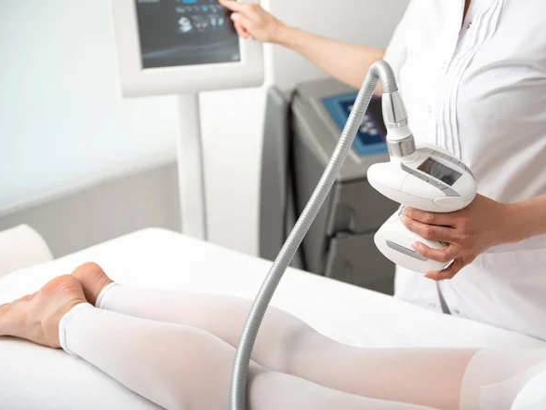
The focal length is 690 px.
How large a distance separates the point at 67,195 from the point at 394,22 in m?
1.19

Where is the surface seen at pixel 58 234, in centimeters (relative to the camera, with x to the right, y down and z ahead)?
(-71, 10, 226)

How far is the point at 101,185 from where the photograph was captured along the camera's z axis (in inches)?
91.2

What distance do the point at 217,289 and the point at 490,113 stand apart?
669mm

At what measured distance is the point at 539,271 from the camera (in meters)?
1.14

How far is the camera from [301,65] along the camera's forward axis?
7.03 ft

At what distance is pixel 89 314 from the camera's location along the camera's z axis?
1181 mm

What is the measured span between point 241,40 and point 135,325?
28.9 inches

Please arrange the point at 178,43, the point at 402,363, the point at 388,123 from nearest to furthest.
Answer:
the point at 388,123, the point at 402,363, the point at 178,43

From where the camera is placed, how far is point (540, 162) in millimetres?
1099

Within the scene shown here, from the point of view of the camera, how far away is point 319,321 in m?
1.33

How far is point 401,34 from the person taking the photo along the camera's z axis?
4.26 ft

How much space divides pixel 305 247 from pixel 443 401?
3.71 ft

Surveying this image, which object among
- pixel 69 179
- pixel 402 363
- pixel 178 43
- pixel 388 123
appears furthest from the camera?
pixel 69 179

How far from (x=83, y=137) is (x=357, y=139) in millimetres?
886

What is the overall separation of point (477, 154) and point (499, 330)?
0.34m

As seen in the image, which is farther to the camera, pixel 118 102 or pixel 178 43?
pixel 118 102

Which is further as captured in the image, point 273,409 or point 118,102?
point 118,102

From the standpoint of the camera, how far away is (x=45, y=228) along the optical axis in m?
2.23

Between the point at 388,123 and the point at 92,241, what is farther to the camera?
the point at 92,241

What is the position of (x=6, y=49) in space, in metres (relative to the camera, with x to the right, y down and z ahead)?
(-0.75, -0.44, 1.95)

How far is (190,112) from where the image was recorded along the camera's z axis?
1.70 m

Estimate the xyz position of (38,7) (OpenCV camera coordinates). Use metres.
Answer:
(-0.67, -0.56, 1.97)
